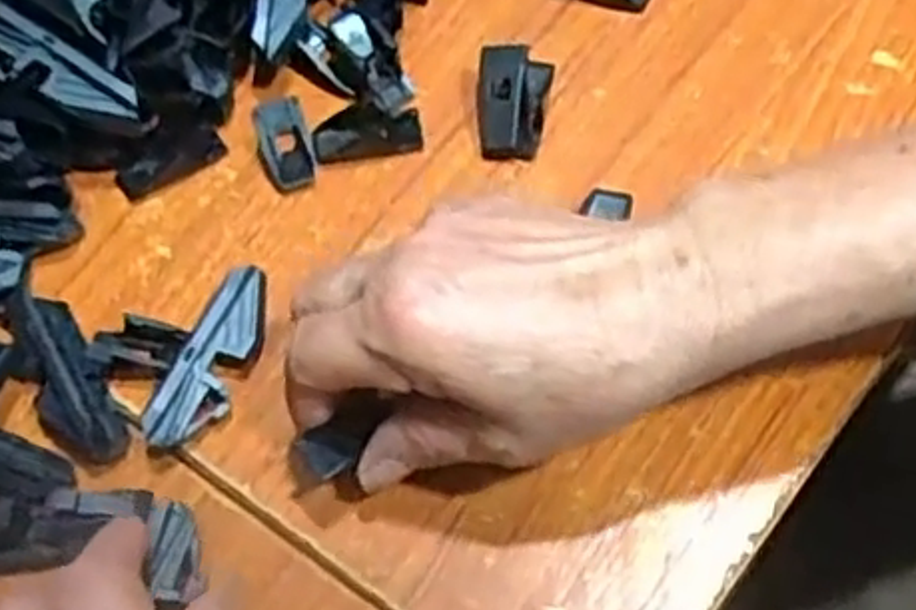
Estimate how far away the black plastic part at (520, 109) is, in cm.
43.6
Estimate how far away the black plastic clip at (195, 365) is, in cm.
40.6
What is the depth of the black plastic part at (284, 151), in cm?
44.3
